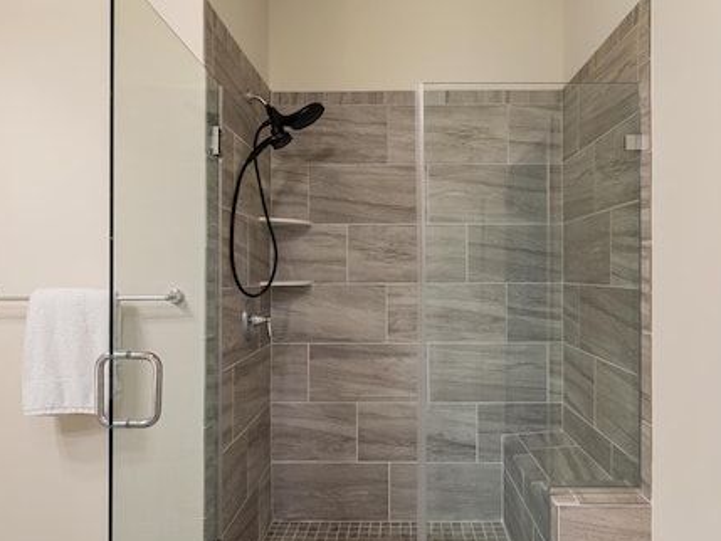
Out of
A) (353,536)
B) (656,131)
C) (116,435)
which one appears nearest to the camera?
(116,435)

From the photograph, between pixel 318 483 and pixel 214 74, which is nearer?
pixel 214 74

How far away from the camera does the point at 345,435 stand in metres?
3.29

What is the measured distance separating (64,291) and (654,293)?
1883mm

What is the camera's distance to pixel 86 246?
217 centimetres

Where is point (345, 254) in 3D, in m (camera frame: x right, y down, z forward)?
(-0.08, -0.08, 3.30)

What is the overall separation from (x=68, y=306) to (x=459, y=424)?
1.35m

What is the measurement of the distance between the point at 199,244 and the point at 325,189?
130cm

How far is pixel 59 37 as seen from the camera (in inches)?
86.1

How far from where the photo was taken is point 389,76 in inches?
132

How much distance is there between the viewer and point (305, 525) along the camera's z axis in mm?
3204

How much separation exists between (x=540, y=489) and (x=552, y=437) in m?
0.18

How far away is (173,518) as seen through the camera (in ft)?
6.03

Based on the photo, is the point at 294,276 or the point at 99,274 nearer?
the point at 99,274

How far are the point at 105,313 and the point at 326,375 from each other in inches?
57.2

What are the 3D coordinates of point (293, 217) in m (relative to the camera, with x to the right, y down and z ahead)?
(-0.34, -0.27, 3.31)

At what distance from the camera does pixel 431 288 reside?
2.23 m

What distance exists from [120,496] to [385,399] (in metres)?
1.93

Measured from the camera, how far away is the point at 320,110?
292 cm

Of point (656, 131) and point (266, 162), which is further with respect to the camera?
point (266, 162)

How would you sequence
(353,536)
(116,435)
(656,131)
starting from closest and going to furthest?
(116,435) → (656,131) → (353,536)

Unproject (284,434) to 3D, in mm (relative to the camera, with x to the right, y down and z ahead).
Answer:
(-387, 837, 3285)

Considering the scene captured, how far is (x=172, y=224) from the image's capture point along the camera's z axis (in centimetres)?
184
